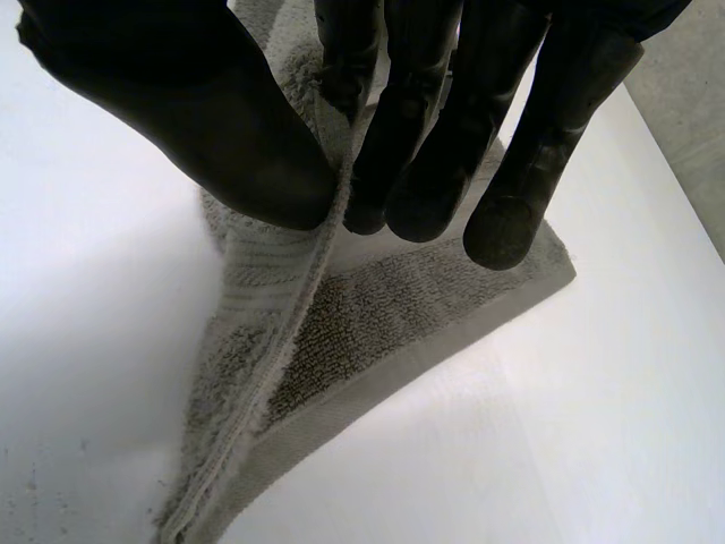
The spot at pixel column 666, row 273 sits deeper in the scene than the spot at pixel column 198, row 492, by 320 mm.
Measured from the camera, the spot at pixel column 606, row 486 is 288 mm away.
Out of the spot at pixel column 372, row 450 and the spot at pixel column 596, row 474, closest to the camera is the spot at pixel column 372, row 450.
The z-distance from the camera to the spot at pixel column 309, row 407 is 202 mm.
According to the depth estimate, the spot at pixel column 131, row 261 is 188 mm from the camera.
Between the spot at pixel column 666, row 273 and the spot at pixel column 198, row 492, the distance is 515 mm.
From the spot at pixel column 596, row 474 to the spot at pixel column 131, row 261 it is 302 mm.
